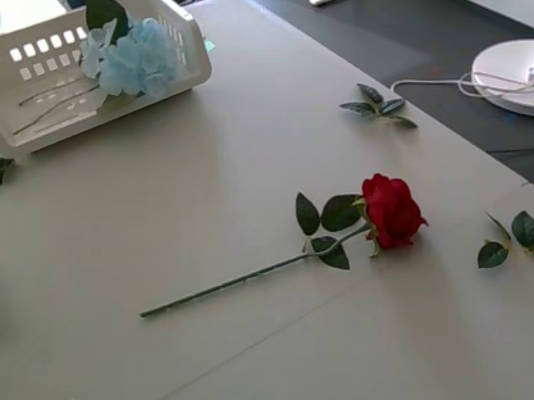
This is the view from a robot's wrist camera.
With respect to the red rose, the white basket at pixel (44, 90) is positioned to the left in the frame.
toward the red rose, the camera-relative depth direction for the white basket at pixel (44, 90): closer
The vertical direction in the picture that takes the red rose to the white basket at pixel (44, 90) is up.
